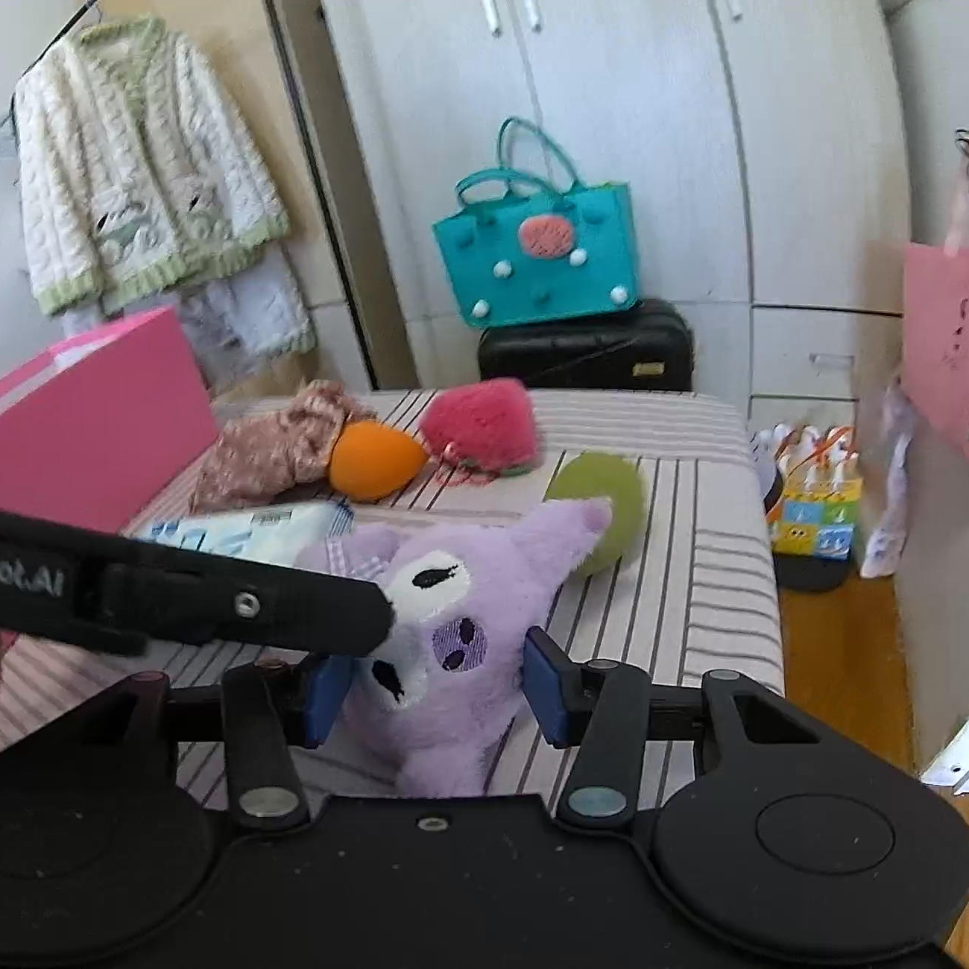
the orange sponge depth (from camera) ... 273 mm
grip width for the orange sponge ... 41 mm
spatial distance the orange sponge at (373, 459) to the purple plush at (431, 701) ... 156 mm
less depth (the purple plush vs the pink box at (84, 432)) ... the purple plush
